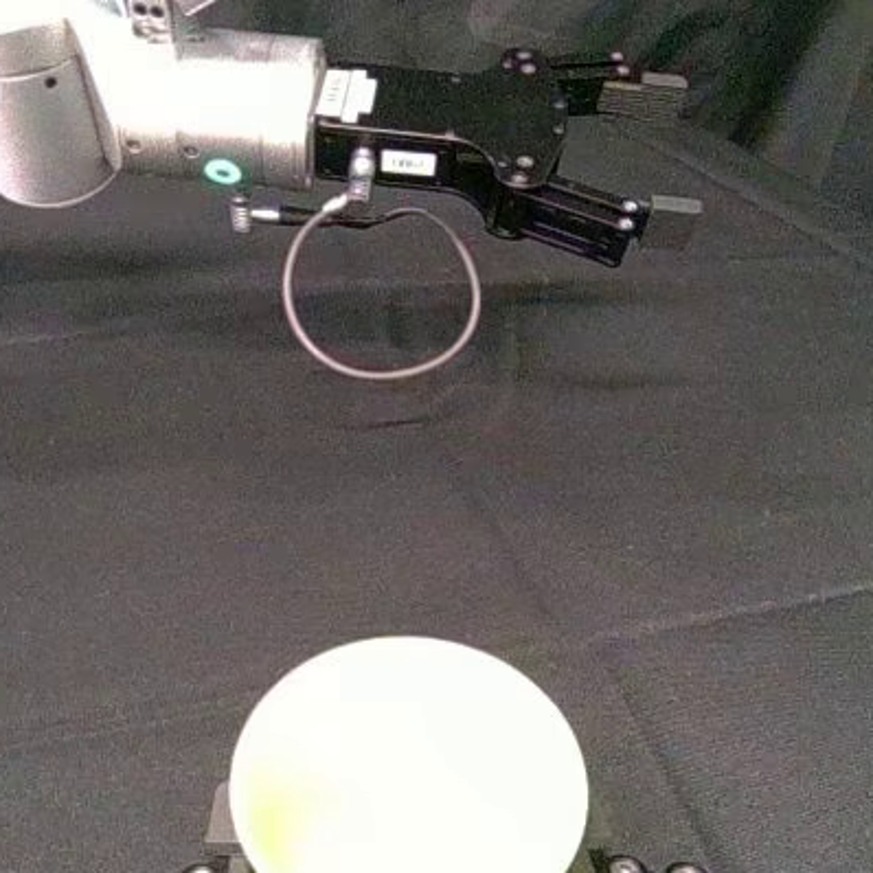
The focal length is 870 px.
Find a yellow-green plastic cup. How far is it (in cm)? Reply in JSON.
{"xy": [411, 784], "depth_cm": 17.8}
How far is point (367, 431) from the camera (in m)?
0.39
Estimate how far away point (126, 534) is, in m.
0.34
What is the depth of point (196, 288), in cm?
50.4
